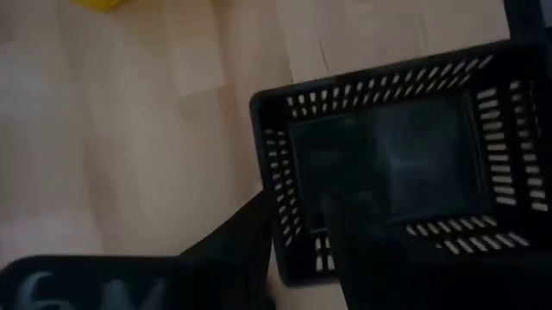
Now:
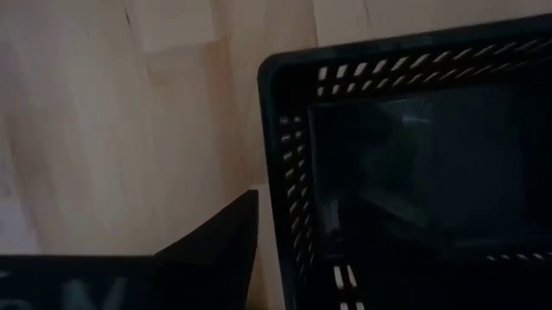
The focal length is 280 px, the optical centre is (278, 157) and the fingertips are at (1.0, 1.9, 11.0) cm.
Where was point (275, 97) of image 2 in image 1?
[260, 117]
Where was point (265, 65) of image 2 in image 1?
[253, 98]
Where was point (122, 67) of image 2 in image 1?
[163, 107]
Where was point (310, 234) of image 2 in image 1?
[295, 212]
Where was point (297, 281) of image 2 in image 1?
[284, 246]
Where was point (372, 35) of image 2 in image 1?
[329, 73]
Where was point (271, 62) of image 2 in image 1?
[256, 96]
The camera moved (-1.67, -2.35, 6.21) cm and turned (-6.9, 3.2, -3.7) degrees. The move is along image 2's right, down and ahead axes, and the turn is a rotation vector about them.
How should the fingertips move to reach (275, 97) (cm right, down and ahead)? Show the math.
Match in image 1: (260, 117)
Lens distortion: small
Without the rotation = (260, 117) rotated by (6.9, -3.2, 3.7) degrees = (247, 80)
Shift in x = 247 - 275 = -28 px
Pixels from centre = 247 - 278 = -31 px
Depth = (focal length · move right - pixels from centre · move ahead) / shift = (280 · (-1.67) - (-31) · 6.21) / (-28) = (-467.6 - (-192.51)) / (-28) = -275.09 / (-28) = 9.8 cm
Right of the camera = (x - centre x) · depth / focal length = (275 - 278) · 9.8 / 280 = -0.1 cm
Down from the camera = (y - centre y) · depth / focal length = (97 - 157) · 9.8 / 280 = -2.1 cm
From the fingertips = (right, down, depth) - fingertips = (-0.1, -2.1, 9.8) - (1.0, 1.9, 11.0) = (-1.1, -4.0, -1.2) cm
Between the fingers? no
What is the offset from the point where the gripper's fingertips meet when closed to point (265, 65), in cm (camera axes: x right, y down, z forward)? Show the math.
Match in image 1: (253, 98)
Lens distortion: small
Without the rotation = (253, 98) rotated by (6.9, -3.2, 3.7) degrees = (241, 59)
Shift in x = 241 - 265 = -24 px
Pixels from centre = 241 - 278 = -37 px
Depth = (focal length · move right - pixels from centre · move ahead) / shift = (280 · (-1.67) - (-37) · 6.21) / (-24) = (-467.6 - (-229.77)) / (-24) = -237.83 / (-24) = 9.9 cm
Right of the camera = (x - centre x) · depth / focal length = (265 - 278) · 9.9 / 280 = -0.5 cm
Down from the camera = (y - centre y) · depth / focal length = (65 - 157) · 9.9 / 280 = -3.3 cm
From the fingertips = (right, down, depth) - fingertips = (-0.5, -3.3, 9.9) - (1.0, 1.9, 11.0) = (-1.5, -5.2, -1.1) cm
Between the fingers? no
